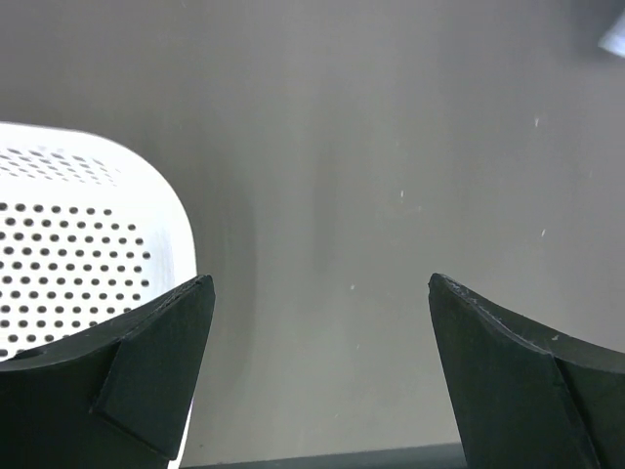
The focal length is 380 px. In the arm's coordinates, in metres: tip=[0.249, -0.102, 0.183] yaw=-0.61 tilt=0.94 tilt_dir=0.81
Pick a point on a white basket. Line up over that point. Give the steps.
White basket: at (96, 238)
Where the gripper would land: (279, 269)
Gap right in the picture: about -0.139 m
Gap up in the picture: about 0.023 m
Picture right, in the arm's axes = (cos(yaw), sin(yaw)) = (cos(-0.61), sin(-0.61)) = (0.820, -0.573)
Picture up, in the arm's axes = (-sin(yaw), cos(yaw)) = (0.573, 0.820)
Move = gap right * picture right + gap up * picture up = -0.139 * (0.820, -0.573) + 0.023 * (0.573, 0.820) = (-0.101, 0.099) m
New position = tip + move = (0.249, -0.102) + (-0.101, 0.099) = (0.148, -0.003) m
Length of the move = sqrt((-0.101)^2 + 0.099^2) = 0.141 m
Lined up before moving (within 0.02 m)? 0.141 >= 0.02, so no
